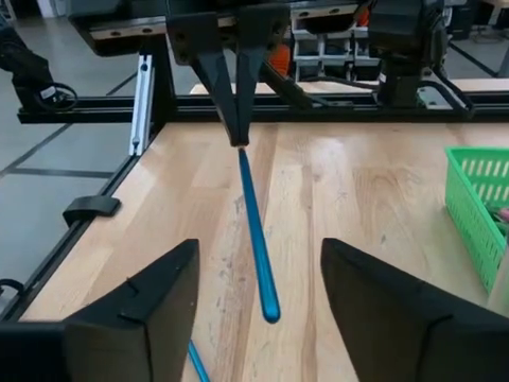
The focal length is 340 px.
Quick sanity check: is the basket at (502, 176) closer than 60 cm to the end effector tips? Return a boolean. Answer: True
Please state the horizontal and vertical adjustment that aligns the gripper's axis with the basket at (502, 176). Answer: 25.0 cm right, 4.4 cm down
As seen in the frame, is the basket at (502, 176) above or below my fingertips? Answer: Above
